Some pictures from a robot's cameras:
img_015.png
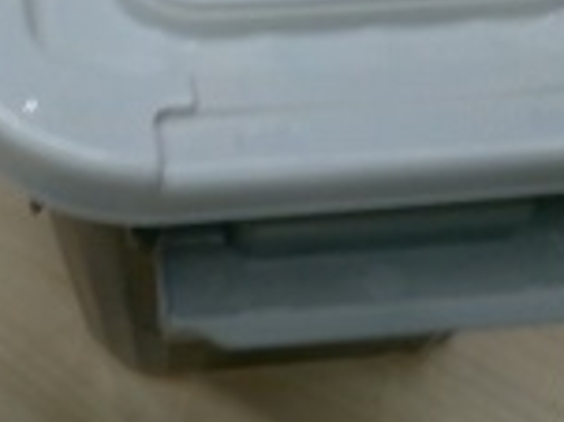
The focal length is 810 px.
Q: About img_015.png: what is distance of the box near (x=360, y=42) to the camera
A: roughly 0.162 m
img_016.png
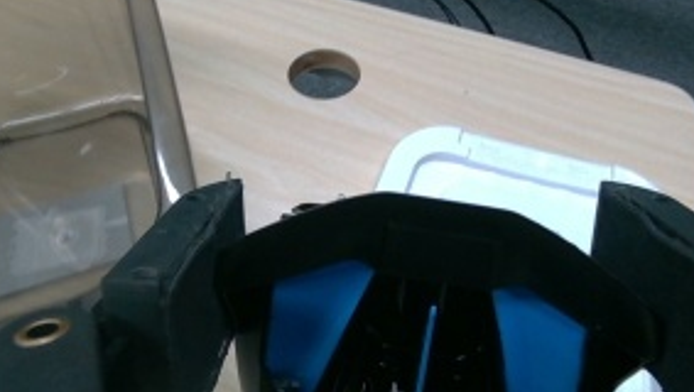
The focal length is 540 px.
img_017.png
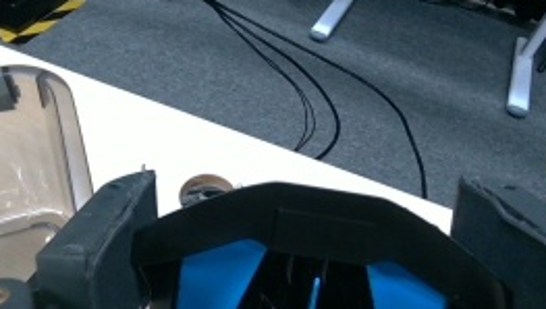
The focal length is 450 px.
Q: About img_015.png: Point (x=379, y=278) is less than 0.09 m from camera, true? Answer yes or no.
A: no
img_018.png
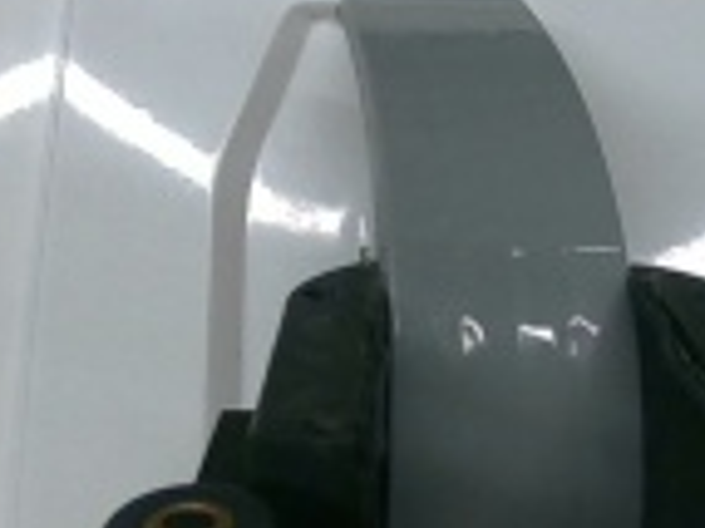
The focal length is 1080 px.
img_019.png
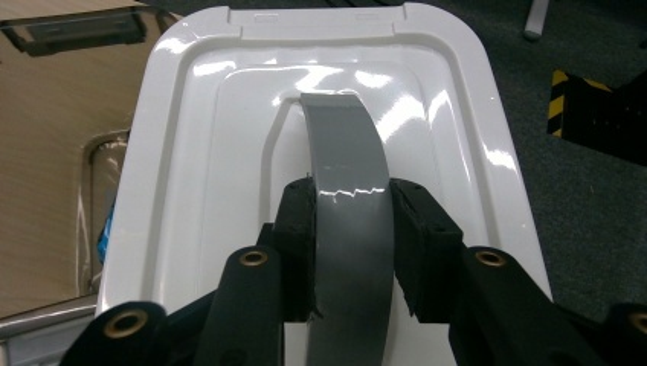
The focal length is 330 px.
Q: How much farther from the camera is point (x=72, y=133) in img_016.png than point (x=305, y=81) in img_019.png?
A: 0.166 m
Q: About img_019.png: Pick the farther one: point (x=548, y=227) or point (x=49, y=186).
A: point (x=548, y=227)
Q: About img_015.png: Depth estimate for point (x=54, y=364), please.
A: roughly 0.249 m
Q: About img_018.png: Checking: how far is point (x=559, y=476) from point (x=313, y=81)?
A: roughly 0.094 m
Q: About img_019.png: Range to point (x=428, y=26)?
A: roughly 0.180 m
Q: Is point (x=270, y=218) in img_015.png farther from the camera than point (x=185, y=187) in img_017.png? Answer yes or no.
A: no
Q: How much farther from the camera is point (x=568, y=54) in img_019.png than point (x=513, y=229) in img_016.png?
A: 1.302 m
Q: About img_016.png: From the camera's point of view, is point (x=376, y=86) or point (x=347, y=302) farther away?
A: point (x=376, y=86)
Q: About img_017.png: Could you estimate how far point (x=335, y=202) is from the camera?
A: roughly 0.071 m
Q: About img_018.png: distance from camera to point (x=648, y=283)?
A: roughly 0.093 m
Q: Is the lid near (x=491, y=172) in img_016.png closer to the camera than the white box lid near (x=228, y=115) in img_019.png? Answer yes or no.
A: no
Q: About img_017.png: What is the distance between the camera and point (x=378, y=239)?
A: roughly 0.071 m
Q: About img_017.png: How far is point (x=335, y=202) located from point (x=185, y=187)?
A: roughly 0.334 m
